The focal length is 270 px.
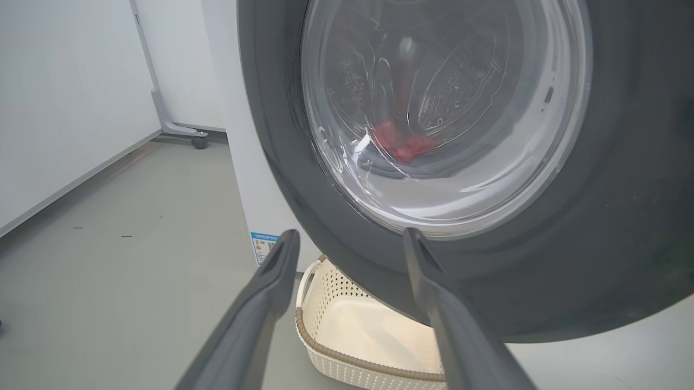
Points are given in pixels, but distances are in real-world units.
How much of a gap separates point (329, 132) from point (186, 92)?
82.7 cm

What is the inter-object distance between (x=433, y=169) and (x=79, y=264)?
81.3 centimetres

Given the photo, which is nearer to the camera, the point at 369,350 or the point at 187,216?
the point at 369,350

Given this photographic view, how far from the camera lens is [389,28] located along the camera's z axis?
1.165 feet

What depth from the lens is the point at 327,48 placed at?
1.137 ft

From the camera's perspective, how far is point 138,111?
0.901 m

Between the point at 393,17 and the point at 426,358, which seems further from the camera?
the point at 426,358

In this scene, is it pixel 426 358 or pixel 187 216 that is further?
pixel 187 216

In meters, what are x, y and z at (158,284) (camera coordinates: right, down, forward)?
(-0.419, 0.205, 0.563)

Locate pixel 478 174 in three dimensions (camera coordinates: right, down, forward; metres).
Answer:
(0.207, -0.026, 0.417)

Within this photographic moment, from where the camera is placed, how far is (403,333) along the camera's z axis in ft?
1.675

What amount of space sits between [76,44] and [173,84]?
0.950 ft

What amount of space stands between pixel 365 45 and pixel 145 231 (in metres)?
0.724

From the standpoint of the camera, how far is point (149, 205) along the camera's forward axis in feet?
2.515

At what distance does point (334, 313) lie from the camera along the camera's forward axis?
53.3 cm

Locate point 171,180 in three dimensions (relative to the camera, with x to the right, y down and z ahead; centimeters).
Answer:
(-59.7, -3.7, 86.9)

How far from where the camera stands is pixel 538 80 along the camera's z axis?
1.095 feet

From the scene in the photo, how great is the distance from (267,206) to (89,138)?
72.0 centimetres

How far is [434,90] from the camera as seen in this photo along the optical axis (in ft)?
1.317

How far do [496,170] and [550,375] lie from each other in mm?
399

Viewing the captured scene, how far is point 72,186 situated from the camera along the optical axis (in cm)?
73.2

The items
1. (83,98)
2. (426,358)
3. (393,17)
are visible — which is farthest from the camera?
(83,98)

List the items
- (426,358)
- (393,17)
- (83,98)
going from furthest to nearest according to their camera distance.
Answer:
(83,98)
(426,358)
(393,17)
